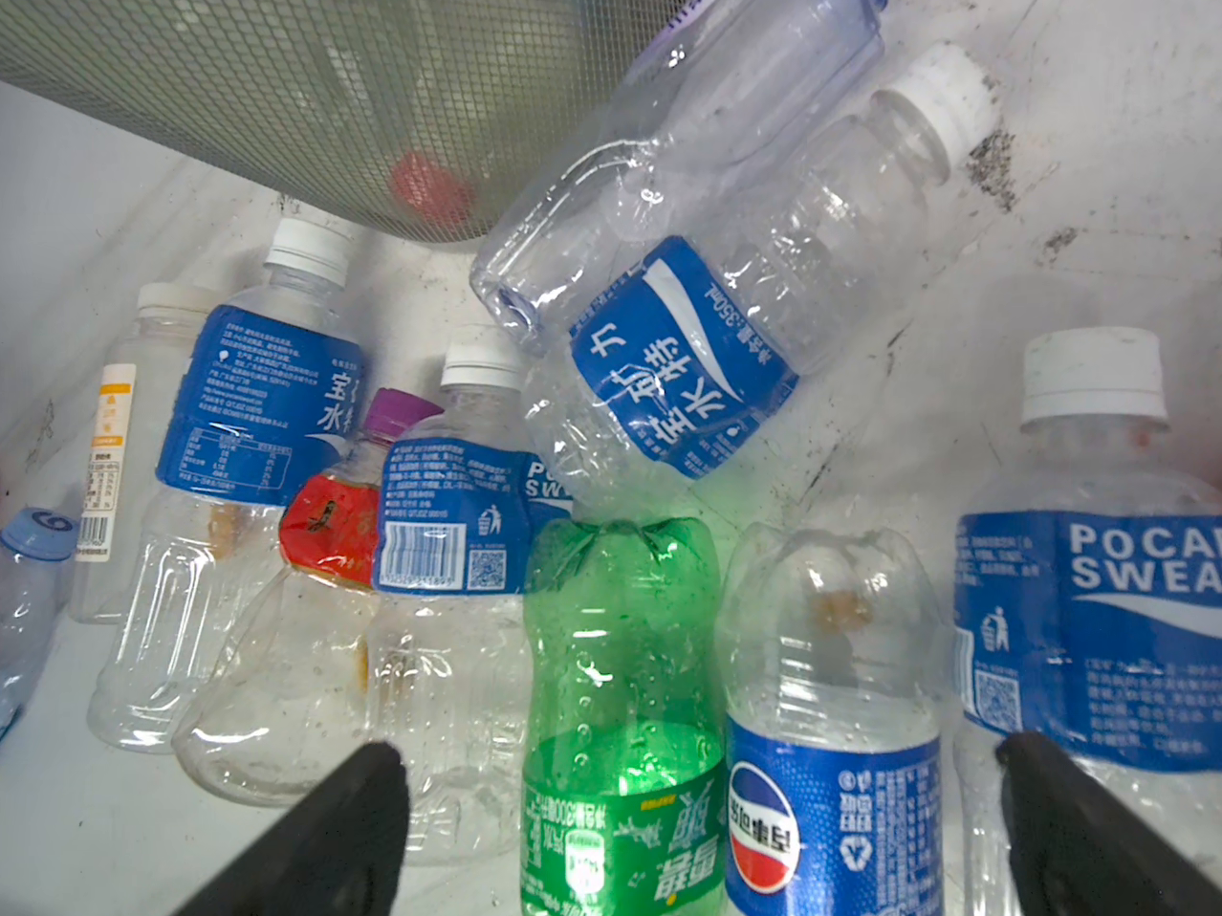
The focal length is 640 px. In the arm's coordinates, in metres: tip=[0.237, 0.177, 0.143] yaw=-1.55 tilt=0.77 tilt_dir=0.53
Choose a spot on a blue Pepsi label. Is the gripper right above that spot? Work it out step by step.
Blue Pepsi label: at (831, 791)
Going straight down, the gripper lands at: (810, 675)
Error right in the picture ≈ 0.003 m
Error up in the picture ≈ -0.025 m
Picture right, in the arm's axes = (cos(yaw), sin(yaw)) = (cos(-1.55), sin(-1.55)) = (0.021, -1.000)
Picture up, in the arm's axes = (-sin(yaw), cos(yaw)) = (1.000, 0.021)
Move = error right × picture right + error up × picture up = 0.003 × (0.021, -1.000) + (-0.025) × (1.000, 0.021) = (-0.025, -0.004) m
Target = tip + move = (0.237, 0.177) + (-0.025, -0.004) = (0.212, 0.173) m
Distance to move = √((-0.025)² + (-0.004)²) = 0.025 m
Lined up (within 0.02 m)? 0.025 ≥ 0.02, so no
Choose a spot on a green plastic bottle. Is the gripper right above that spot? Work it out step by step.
Green plastic bottle: at (622, 690)
Going straight down, the gripper lands at: (810, 675)
Error right in the picture ≈ -0.055 m
Error up in the picture ≈ -0.010 m
Picture right, in the arm's axes = (cos(yaw), sin(yaw)) = (cos(-1.55), sin(-1.55)) = (0.021, -1.000)
Picture up, in the arm's axes = (-sin(yaw), cos(yaw)) = (1.000, 0.021)
Move = error right × picture right + error up × picture up = -0.055 × (0.021, -1.000) + (-0.010) × (1.000, 0.021) = (-0.011, 0.055) m
Target = tip + move = (0.237, 0.177) + (-0.011, 0.055) = (0.226, 0.232) m
Distance to move = √((-0.011)² + 0.055²) = 0.056 m
Lined up (within 0.02 m)? 0.056 ≥ 0.02, so no
